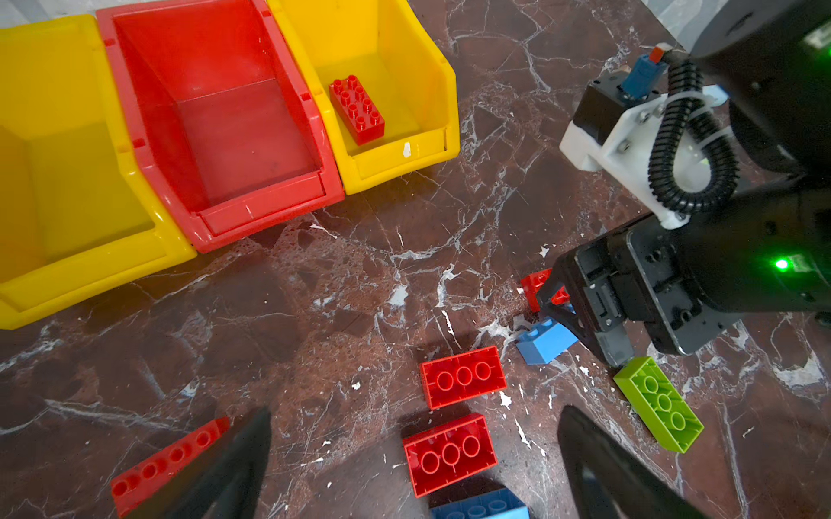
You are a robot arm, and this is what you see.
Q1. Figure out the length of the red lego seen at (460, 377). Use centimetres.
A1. close to 6.6 cm

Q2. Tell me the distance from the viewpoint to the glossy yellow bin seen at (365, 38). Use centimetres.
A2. 32.6 cm or so.

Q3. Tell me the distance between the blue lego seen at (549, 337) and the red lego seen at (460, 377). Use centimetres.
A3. I'd say 8.0 cm.

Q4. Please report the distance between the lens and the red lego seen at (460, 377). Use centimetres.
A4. Looks like 23.7 cm.

